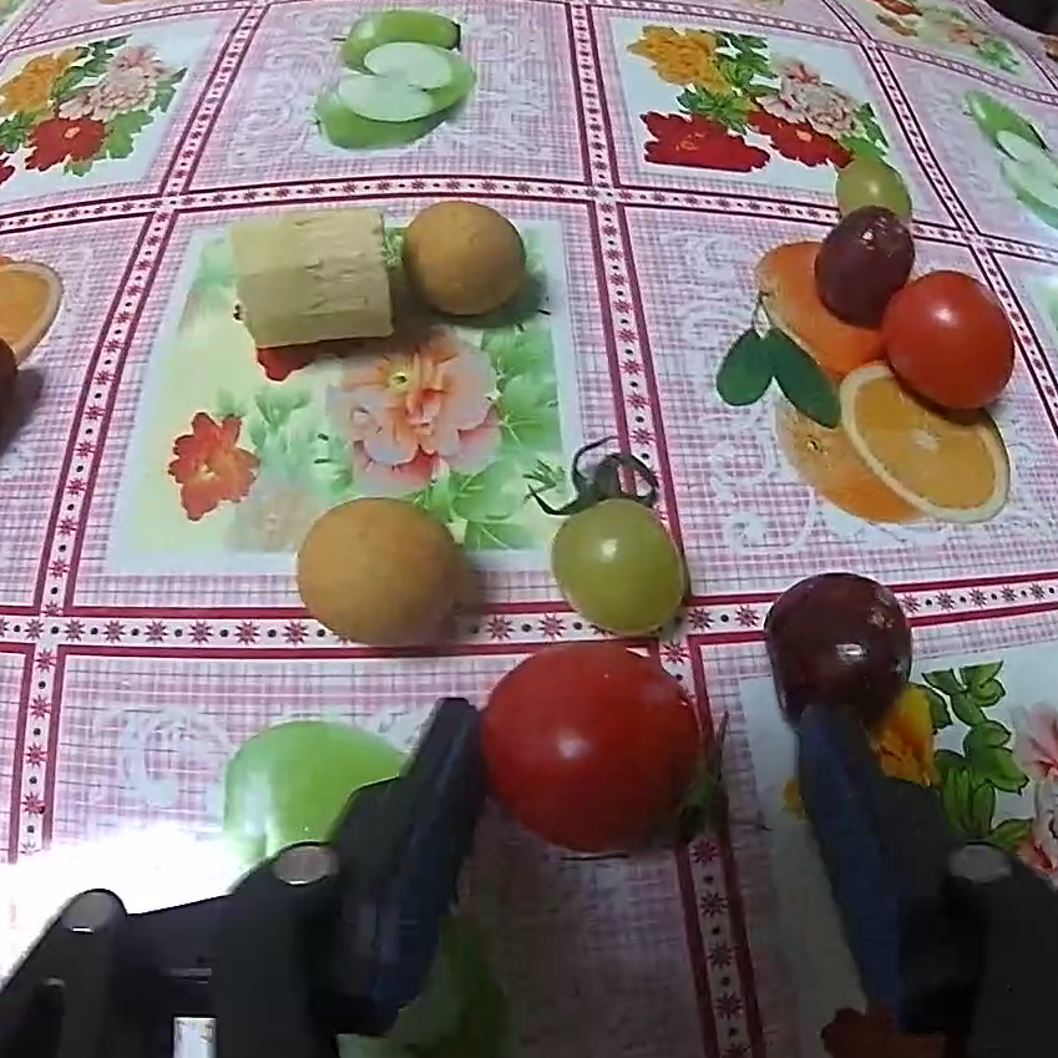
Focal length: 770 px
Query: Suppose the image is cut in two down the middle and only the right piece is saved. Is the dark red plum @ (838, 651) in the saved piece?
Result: yes
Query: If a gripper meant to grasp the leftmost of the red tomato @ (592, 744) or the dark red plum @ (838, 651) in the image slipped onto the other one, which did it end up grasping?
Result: the dark red plum
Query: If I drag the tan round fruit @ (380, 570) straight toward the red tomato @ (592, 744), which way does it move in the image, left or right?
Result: right
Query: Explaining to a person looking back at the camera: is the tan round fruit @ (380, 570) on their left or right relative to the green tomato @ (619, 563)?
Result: right
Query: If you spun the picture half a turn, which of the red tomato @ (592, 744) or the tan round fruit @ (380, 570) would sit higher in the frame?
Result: the red tomato
